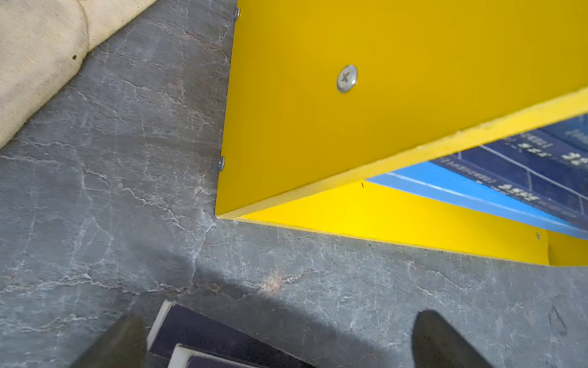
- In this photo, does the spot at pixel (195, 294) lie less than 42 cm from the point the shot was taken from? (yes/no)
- Yes
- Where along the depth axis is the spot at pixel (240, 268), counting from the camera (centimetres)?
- Looks like 24.0 cm.
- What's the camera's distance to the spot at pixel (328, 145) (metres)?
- 0.138 m.
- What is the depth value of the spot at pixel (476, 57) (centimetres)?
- Approximately 8.9 cm.
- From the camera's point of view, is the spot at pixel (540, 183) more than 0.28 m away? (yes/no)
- No
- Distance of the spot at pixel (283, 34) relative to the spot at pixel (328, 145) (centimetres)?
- I'd say 8.8 cm.
